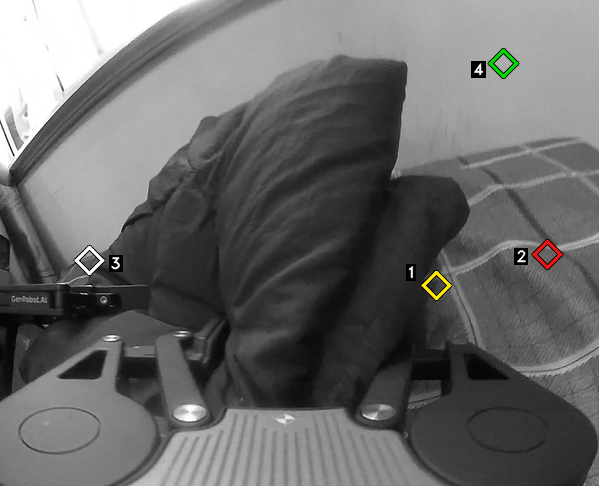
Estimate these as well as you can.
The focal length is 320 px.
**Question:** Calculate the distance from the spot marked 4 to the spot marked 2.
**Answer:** 40.0 centimeters

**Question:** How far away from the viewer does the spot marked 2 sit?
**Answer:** 20.0 centimeters

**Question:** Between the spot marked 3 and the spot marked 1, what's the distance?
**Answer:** 85.7 centimeters

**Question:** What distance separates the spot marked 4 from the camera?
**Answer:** 39.7 centimeters

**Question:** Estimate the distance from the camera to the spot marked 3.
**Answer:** 74.5 centimeters

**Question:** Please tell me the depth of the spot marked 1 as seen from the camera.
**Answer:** 23.4 centimeters

